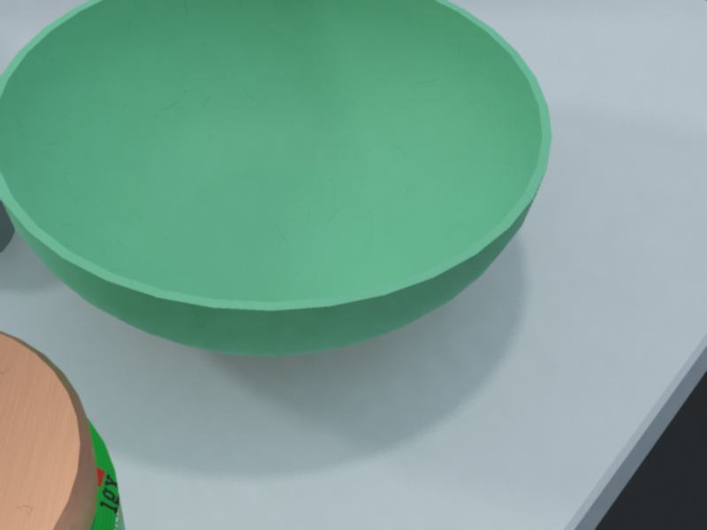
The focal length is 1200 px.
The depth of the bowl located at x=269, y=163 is 439mm.
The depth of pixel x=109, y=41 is 424mm.
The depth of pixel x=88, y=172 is 411mm.
